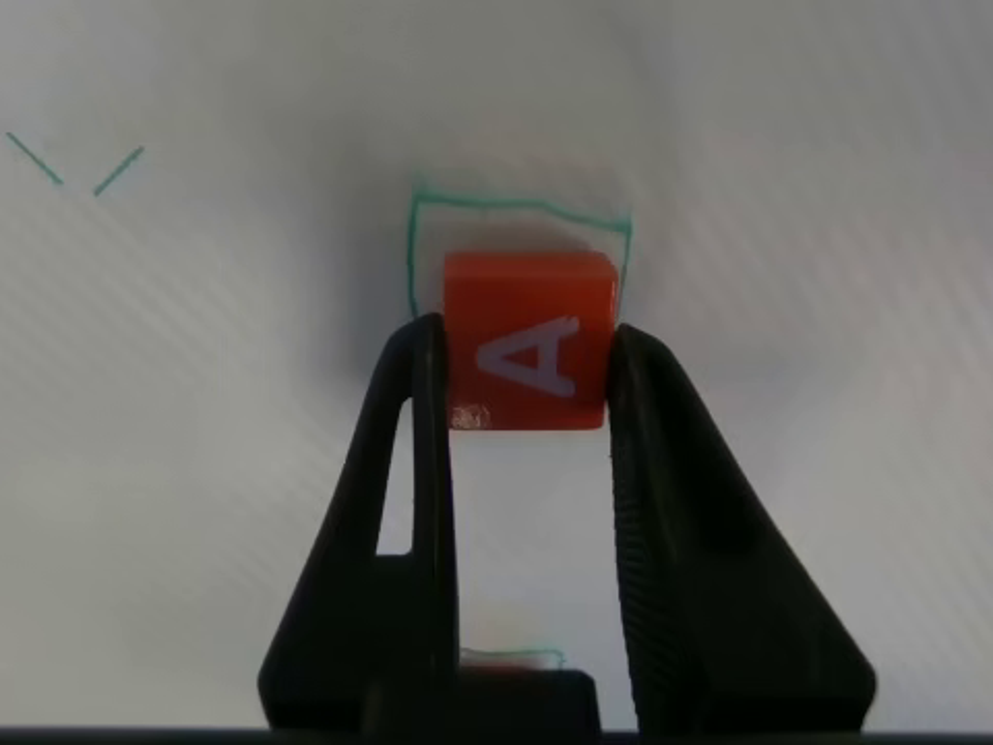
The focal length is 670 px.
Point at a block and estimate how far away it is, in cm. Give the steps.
Position in the image: (530, 301)
Opposite edges: (530, 253), (530, 429)
Span in the image = 429 − 253 = 176 px
Actual span ≈ 3.1 cm
Depth = focal length × actual span ÷ span in the image = 670 × 3.1 ÷ 176 = 11.8 cm
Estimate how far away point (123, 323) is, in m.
0.13
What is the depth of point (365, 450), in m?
0.10
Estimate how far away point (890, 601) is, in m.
0.16
